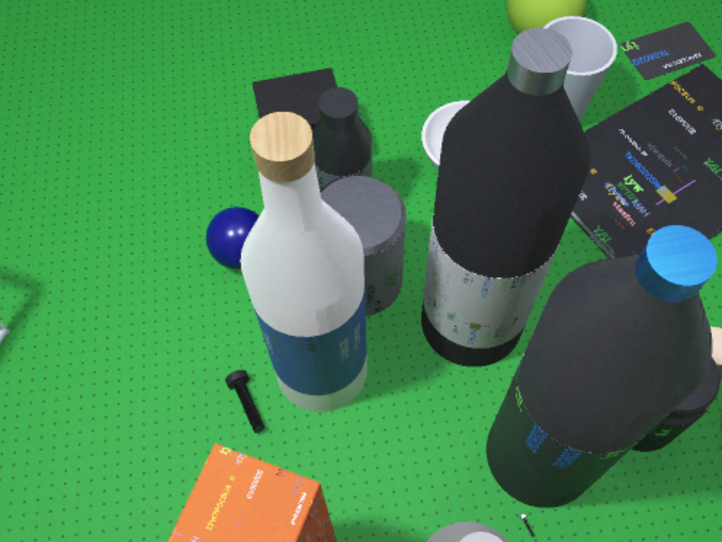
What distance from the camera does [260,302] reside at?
0.465 metres

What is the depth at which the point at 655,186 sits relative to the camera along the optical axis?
0.706 meters

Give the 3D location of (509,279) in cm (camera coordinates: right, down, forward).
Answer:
(9.8, 0.6, 50.0)

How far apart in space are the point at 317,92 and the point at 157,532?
0.387 m

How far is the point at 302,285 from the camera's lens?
0.442 m

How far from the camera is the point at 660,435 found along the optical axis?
1.805 feet

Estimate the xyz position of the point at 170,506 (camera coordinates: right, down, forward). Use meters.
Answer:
(-0.147, 0.182, 0.582)

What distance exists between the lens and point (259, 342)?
25.53 inches

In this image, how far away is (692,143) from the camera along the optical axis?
28.75 inches

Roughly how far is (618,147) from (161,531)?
1.744ft

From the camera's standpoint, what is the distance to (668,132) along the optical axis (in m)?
0.737

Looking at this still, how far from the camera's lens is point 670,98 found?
0.758m
